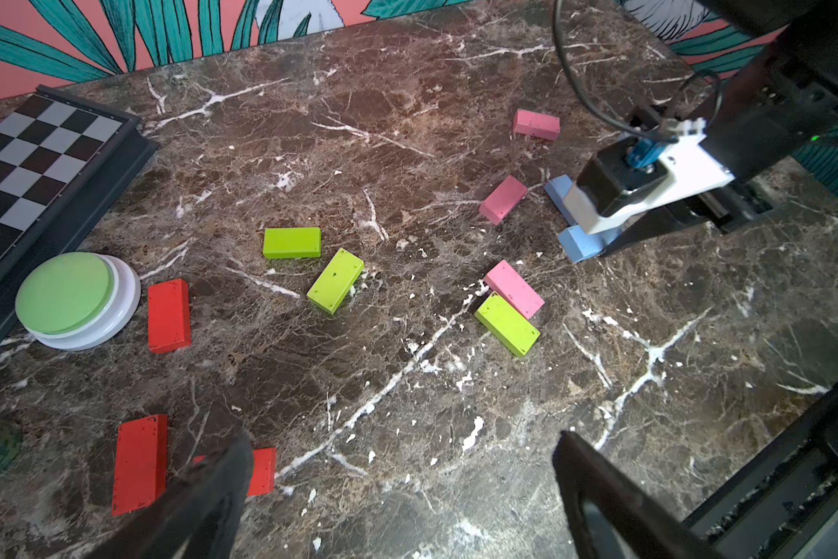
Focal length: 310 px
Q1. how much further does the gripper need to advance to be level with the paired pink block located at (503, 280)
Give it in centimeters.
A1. 23.3 centimeters.

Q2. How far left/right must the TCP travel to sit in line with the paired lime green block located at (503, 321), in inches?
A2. Right 4.1 inches.

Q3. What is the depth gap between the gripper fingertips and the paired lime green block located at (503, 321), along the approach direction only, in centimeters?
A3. 19.9 centimeters.

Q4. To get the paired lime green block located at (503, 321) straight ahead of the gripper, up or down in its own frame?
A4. Down.

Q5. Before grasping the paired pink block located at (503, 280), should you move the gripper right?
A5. Yes.

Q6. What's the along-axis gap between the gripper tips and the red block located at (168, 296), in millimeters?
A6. 194 millimeters.

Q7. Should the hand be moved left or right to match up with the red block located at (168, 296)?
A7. Left.

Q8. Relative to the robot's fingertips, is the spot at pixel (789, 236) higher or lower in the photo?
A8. Higher.

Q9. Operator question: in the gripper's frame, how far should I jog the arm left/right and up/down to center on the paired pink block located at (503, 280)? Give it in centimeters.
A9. Right 11.0 centimeters, then down 7.2 centimeters.

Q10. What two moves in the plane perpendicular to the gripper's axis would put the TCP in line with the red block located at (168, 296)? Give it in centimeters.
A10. Left 22.2 centimeters, then down 6.7 centimeters.

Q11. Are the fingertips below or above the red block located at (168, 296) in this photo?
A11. Below.

